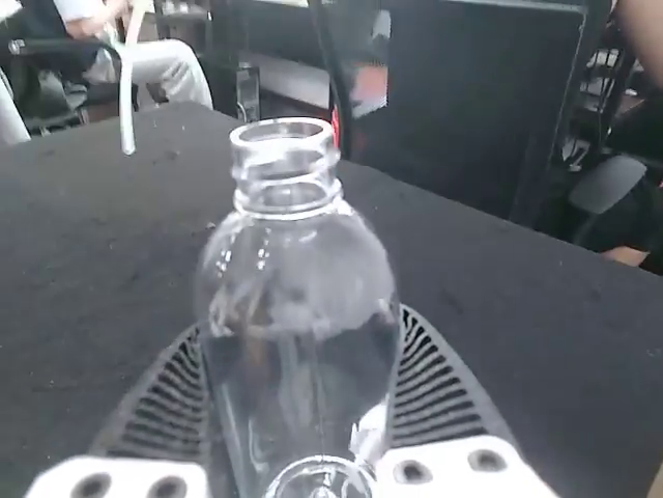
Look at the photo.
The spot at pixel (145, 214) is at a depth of 17.7 inches.
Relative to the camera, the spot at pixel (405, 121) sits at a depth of 31.9 inches.
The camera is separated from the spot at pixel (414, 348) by 5.1 inches.
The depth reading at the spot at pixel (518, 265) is 15.5 inches.
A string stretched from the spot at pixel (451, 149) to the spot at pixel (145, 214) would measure 20.2 inches.
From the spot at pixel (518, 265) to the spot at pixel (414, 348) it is 11.7 inches.
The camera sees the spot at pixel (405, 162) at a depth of 33.3 inches.
